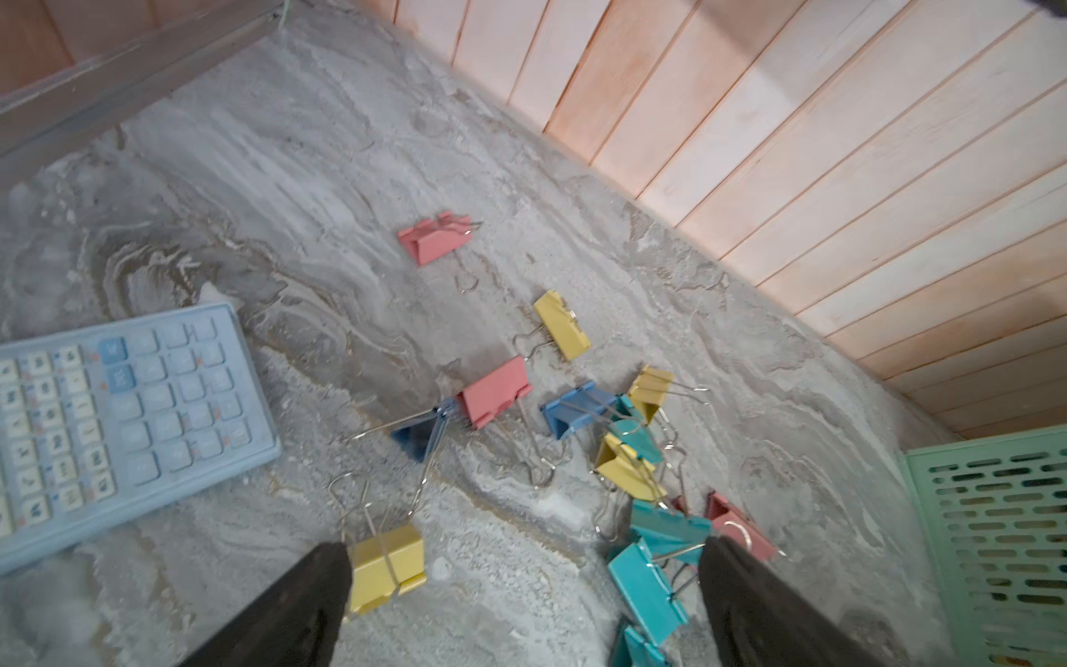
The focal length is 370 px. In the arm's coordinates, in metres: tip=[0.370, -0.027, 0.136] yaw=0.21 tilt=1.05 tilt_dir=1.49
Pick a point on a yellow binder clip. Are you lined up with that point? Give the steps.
Yellow binder clip: pixel (387, 559)
Going straight down, the gripper lands at: (425, 559)
Offset right in the picture ≈ -0.019 m
Offset up in the picture ≈ 0.000 m
Picture right, in the arm's axes = (cos(yaw), sin(yaw)) = (cos(0.21), sin(0.21)) = (0.978, 0.208)
Picture up, in the arm's axes = (-sin(yaw), cos(yaw)) = (-0.208, 0.978)
Move = offset right * picture right + offset up * picture up = -0.019 * (0.978, 0.208) + 0.000 * (-0.208, 0.978) = (-0.019, -0.004) m
Target = tip + move = (0.370, -0.027) + (-0.019, -0.004) = (0.351, -0.031) m
Distance to move = sqrt((-0.019)^2 + (-0.004)^2) = 0.019 m
Lined up (within 0.02 m)? 0.019 < 0.02, so yes
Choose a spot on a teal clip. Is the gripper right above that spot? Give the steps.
Teal clip: pixel (639, 577)
Going straight down, the gripper lands at: (425, 559)
Offset right in the picture ≈ 0.127 m
Offset up in the picture ≈ -0.010 m
Picture right, in the arm's axes = (cos(yaw), sin(yaw)) = (cos(0.21), sin(0.21)) = (0.978, 0.208)
Picture up, in the arm's axes = (-sin(yaw), cos(yaw)) = (-0.208, 0.978)
Move = offset right * picture right + offset up * picture up = 0.127 * (0.978, 0.208) + (-0.010) * (-0.208, 0.978) = (0.126, 0.017) m
Target = tip + move = (0.370, -0.027) + (0.126, 0.017) = (0.496, -0.010) m
Distance to move = sqrt(0.126^2 + 0.017^2) = 0.127 m
Lined up (within 0.02 m)? 0.127 >= 0.02, so no
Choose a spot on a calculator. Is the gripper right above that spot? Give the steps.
Calculator: pixel (135, 418)
Going straight down, the gripper lands at: (425, 559)
Offset right in the picture ≈ -0.127 m
Offset up in the picture ≈ 0.047 m
Picture right, in the arm's axes = (cos(yaw), sin(yaw)) = (cos(0.21), sin(0.21)) = (0.978, 0.208)
Picture up, in the arm's axes = (-sin(yaw), cos(yaw)) = (-0.208, 0.978)
Move = offset right * picture right + offset up * picture up = -0.127 * (0.978, 0.208) + 0.047 * (-0.208, 0.978) = (-0.134, 0.020) m
Target = tip + move = (0.370, -0.027) + (-0.134, 0.020) = (0.236, -0.007) m
Distance to move = sqrt((-0.134)^2 + 0.020^2) = 0.135 m
Lined up (within 0.02 m)? 0.135 >= 0.02, so no
